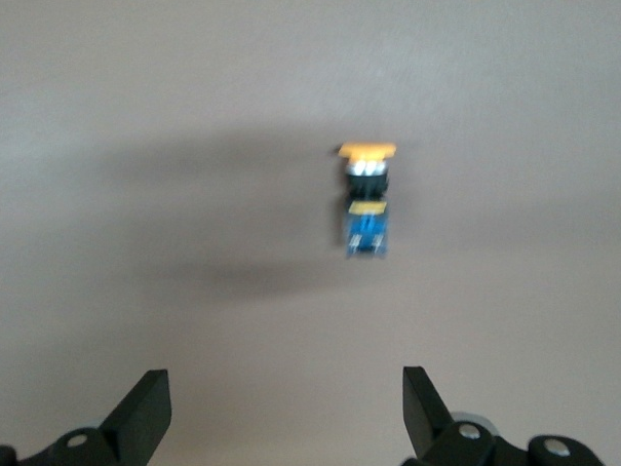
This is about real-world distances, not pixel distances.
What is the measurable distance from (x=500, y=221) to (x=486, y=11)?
155mm

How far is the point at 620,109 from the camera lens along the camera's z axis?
294mm

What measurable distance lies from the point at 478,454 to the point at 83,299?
335 millimetres

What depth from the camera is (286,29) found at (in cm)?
27.9

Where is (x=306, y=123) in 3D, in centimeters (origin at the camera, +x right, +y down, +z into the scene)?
(-0.3, -8.2, 29.7)

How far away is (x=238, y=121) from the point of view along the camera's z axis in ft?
0.973

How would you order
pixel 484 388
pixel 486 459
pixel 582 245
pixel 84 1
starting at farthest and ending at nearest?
pixel 484 388 → pixel 582 245 → pixel 84 1 → pixel 486 459

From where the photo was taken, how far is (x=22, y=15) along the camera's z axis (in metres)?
0.277

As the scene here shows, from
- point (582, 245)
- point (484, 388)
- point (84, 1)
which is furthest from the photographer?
point (484, 388)

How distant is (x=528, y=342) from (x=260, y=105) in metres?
0.303

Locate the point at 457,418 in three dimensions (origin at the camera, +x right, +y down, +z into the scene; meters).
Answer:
(0.137, 0.173, 0.368)

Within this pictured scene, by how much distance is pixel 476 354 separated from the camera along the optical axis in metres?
0.351

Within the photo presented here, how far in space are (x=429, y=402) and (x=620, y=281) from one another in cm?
31.0

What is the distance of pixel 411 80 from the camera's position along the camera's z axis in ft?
0.948

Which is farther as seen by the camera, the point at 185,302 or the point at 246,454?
the point at 246,454

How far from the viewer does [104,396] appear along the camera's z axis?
1.185ft

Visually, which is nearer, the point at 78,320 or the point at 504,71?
the point at 504,71

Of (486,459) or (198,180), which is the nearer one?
(486,459)

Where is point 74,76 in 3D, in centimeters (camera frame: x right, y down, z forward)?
(-17.3, -11.4, 28.7)

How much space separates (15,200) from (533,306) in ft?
1.425

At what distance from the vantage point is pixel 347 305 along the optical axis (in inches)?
13.28

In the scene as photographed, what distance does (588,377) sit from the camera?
1.172 ft

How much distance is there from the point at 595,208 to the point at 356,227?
198 millimetres
